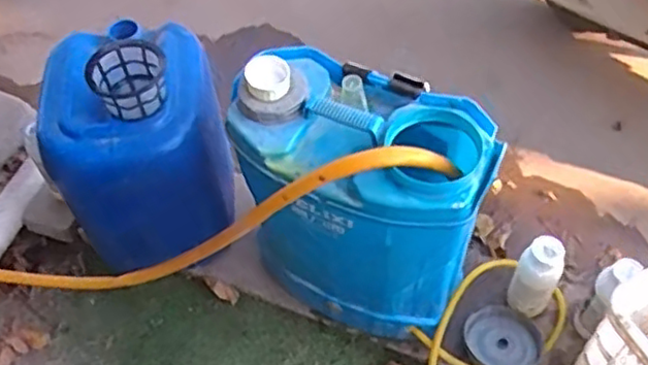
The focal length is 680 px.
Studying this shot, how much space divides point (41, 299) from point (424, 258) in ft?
2.81

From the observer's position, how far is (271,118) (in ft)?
3.10

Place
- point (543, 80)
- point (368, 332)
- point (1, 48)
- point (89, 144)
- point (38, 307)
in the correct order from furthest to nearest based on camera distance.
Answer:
point (1, 48) > point (543, 80) > point (38, 307) > point (368, 332) > point (89, 144)

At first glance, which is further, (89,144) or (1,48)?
(1,48)

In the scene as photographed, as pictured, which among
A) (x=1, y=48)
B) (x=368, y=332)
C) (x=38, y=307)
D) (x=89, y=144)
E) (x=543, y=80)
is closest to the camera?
(x=89, y=144)

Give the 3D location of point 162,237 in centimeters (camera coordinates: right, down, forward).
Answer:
(-25.9, 8.8, 109.6)

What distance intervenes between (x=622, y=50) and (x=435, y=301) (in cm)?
144.7

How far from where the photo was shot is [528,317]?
4.081 feet

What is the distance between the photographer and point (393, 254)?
969 millimetres

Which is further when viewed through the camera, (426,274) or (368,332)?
(368,332)

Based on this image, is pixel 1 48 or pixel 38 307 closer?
pixel 38 307

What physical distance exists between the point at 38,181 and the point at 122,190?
51.0 cm

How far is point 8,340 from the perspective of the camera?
1374 mm

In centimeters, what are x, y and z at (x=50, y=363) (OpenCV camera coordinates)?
(-54.6, 36.1, 136.3)

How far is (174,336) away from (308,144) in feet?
1.89

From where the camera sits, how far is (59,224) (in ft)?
4.70

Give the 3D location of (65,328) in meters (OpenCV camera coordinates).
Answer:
(-0.524, 0.296, 1.386)

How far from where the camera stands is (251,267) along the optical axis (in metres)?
1.36

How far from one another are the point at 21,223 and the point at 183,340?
446 mm

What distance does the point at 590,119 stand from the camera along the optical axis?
213.3 centimetres

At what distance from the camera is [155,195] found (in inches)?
40.91

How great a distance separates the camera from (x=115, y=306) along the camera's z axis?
1.39m

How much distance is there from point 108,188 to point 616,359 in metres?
0.80
